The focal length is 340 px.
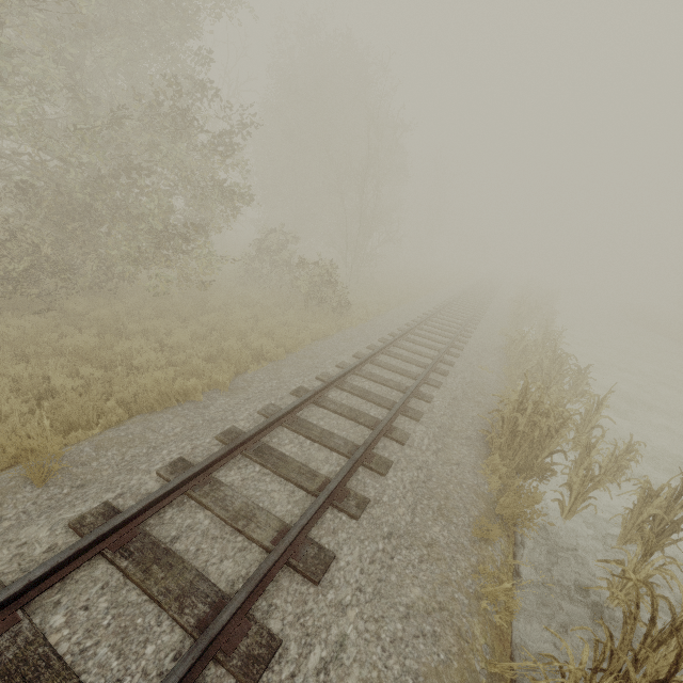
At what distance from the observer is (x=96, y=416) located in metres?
6.03

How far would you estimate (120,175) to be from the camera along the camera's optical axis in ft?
32.8

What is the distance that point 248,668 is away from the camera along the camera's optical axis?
2.74 metres

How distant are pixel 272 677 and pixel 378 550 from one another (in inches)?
66.1

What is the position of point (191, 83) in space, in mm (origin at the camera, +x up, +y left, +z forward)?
(7942, 4620, 10523)

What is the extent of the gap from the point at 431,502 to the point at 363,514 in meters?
1.26

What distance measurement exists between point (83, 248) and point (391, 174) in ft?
83.2

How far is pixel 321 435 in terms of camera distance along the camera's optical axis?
5797 mm

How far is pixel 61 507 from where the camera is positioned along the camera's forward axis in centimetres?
383

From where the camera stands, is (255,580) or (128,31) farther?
(128,31)

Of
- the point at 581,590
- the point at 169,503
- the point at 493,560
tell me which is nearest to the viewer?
the point at 169,503

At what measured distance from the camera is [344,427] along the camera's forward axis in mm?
6266

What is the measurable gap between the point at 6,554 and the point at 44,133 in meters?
10.4

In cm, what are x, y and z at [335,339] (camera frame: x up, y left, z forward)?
(5, 19, 1110)

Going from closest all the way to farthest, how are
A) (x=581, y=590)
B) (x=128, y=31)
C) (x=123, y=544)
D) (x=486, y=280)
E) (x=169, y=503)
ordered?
(x=123, y=544) → (x=169, y=503) → (x=581, y=590) → (x=128, y=31) → (x=486, y=280)

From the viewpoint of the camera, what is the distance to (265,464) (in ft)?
16.1

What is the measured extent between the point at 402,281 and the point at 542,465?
22.6m

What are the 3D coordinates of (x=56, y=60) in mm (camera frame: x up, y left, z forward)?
(7224, 7334, 8773)

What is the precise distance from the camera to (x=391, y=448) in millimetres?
5930

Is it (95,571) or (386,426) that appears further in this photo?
(386,426)

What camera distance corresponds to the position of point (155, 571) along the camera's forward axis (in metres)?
3.29
